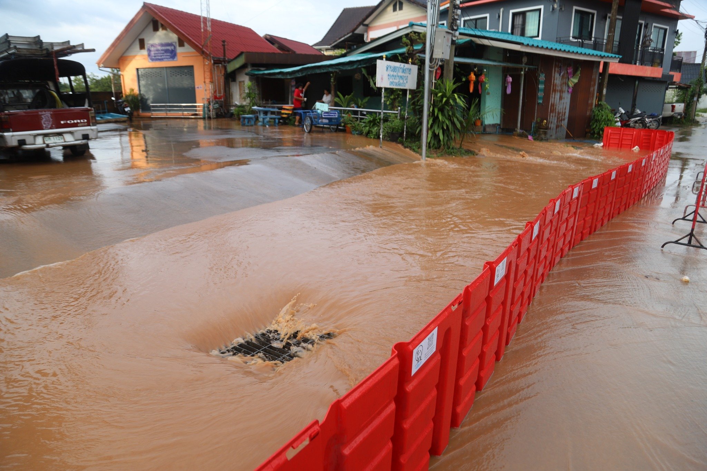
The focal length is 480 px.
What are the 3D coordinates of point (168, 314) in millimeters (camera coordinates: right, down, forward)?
(-1810, 769, 4707)

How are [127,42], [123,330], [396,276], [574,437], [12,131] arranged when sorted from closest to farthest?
[574,437] < [123,330] < [396,276] < [12,131] < [127,42]

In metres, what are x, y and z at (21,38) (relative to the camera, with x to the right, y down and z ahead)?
(-7.29, -4.33, 10.57)

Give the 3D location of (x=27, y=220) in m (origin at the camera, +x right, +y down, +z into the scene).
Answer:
(-4.45, -0.20, 6.56)

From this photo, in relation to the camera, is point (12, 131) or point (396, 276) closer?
point (396, 276)

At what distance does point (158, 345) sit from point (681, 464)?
158 inches

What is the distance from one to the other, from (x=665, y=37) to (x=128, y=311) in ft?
125

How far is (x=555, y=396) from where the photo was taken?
377 centimetres

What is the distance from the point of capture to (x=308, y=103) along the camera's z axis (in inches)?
928

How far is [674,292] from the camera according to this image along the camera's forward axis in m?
5.88

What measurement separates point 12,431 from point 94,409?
457mm

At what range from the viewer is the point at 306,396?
3.49m

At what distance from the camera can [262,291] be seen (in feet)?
17.5

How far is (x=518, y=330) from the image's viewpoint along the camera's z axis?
4.90 m

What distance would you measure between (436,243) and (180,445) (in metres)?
4.64

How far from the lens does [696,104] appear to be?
36.2 metres

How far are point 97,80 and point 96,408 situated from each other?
116 ft

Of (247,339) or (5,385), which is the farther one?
(247,339)

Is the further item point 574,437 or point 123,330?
point 123,330

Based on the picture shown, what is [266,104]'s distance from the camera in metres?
23.9

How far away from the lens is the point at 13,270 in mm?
5355

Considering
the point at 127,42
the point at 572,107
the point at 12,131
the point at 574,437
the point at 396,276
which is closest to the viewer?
the point at 574,437

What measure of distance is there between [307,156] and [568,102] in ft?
48.4
